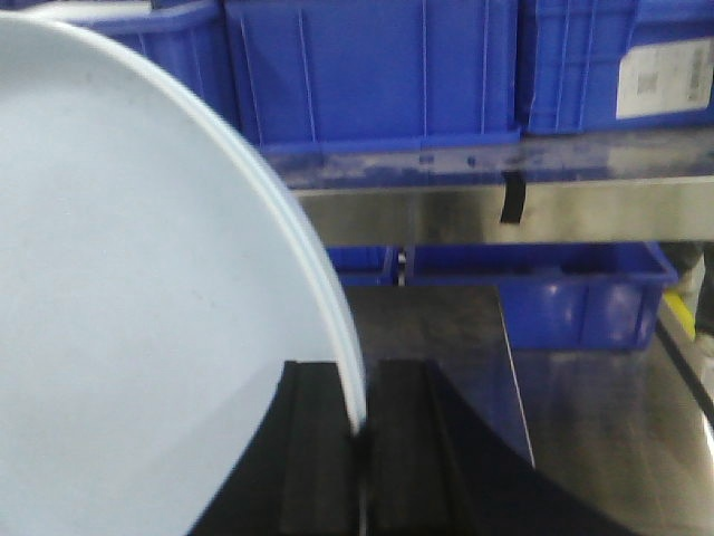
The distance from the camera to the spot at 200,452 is 144 mm.
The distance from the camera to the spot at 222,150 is 110 mm.
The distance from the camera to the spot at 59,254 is 147 mm.
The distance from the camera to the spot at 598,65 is 627 mm.
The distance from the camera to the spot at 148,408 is 150 mm.
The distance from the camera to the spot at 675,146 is 577 mm.
